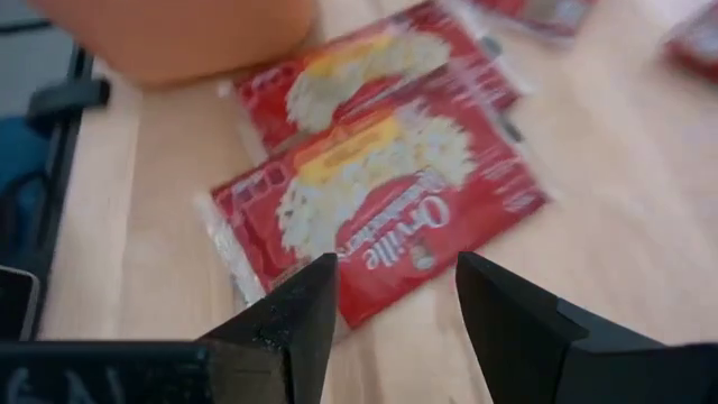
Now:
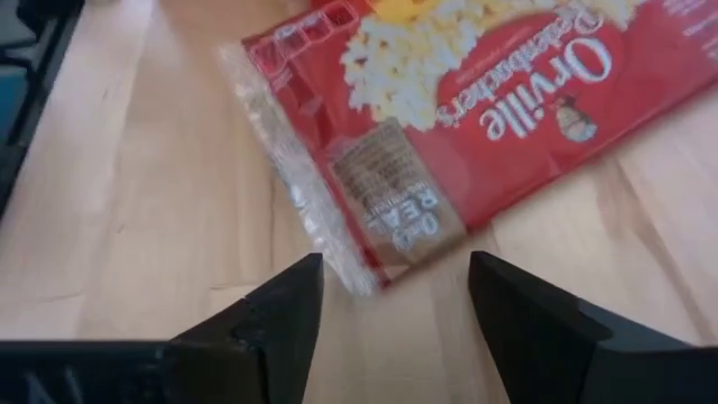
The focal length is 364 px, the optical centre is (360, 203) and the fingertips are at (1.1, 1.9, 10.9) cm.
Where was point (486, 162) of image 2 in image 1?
[365, 284]
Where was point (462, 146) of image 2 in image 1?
[351, 274]
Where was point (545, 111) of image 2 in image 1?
[405, 249]
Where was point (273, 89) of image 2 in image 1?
[232, 229]
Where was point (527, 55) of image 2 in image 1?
[396, 208]
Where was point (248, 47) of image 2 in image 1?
[214, 196]
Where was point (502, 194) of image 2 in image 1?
[373, 306]
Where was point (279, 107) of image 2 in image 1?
[236, 242]
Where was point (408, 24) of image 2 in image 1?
[321, 184]
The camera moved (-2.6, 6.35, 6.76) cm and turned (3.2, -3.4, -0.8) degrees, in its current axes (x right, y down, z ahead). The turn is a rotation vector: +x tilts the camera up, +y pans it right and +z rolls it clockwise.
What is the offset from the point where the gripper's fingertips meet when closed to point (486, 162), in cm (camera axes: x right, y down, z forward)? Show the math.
Match in image 1: (365, 284)
Lens distortion: small
Corrected for the turn = (365, 284) rotated by (-3.2, 3.4, 0.8) degrees = (386, 306)
Shift in y = 306 - 162 = 144 px
Pixels from centre = 306 - 203 = 103 px
Depth = (focal length * move down - pixels from centre * move ahead) / shift = (364 * 6.35 - 103 * 6.76) / 144 = (2311.4 - 696.28) / 144 = 1615.12 / 144 = 11.2 cm
Right of the camera = (x - centre x) * depth / focal length = (486 - 360) * 11.2 / 364 = 3.9 cm
Down from the camera = (y - centre y) * depth / focal length = (162 - 203) * 11.2 / 364 = -1.3 cm
From the fingertips = (right, down, depth) - fingertips = (3.9, -1.3, 11.2) - (1.1, 1.9, 10.9) = (2.8, -3.2, 0.3) cm
Would the fingertips close on that exact spot? no
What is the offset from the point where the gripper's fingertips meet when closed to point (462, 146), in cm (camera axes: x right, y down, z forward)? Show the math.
Match in image 1: (351, 274)
Lens distortion: small
Corrected for the turn = (351, 274) rotated by (-3.2, 3.4, 0.8) degrees = (371, 295)
Shift in y = 295 - 146 = 149 px
Pixels from centre = 295 - 203 = 92 px
Depth = (focal length * move down - pixels from centre * move ahead) / shift = (364 * 6.35 - 92 * 6.76) / 149 = (2311.4 - 621.92) / 149 = 1689.48 / 149 = 11.3 cm
Right of the camera = (x - centre x) * depth / focal length = (462 - 360) * 11.3 / 364 = 3.2 cm
Down from the camera = (y - centre y) * depth / focal length = (146 - 203) * 11.3 / 364 = -1.8 cm
From the fingertips = (right, down, depth) - fingertips = (3.2, -1.8, 11.3) - (1.1, 1.9, 10.9) = (2.1, -3.7, 0.4) cm
Would the fingertips close on that exact spot? no
